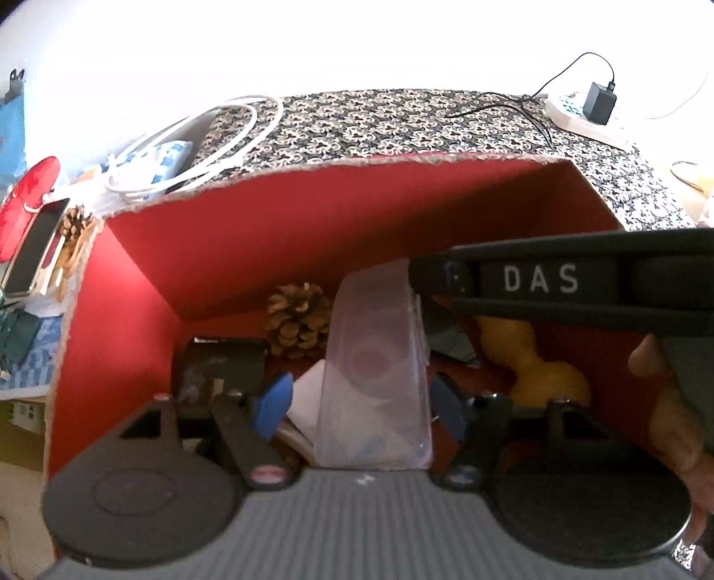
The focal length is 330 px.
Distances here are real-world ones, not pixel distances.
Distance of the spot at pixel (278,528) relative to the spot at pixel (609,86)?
Just about 61 cm.
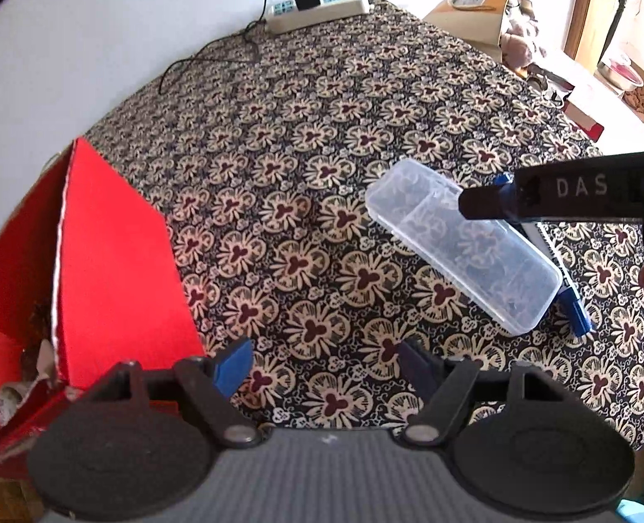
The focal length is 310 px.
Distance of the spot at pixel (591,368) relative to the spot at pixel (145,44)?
Just about 73 cm.
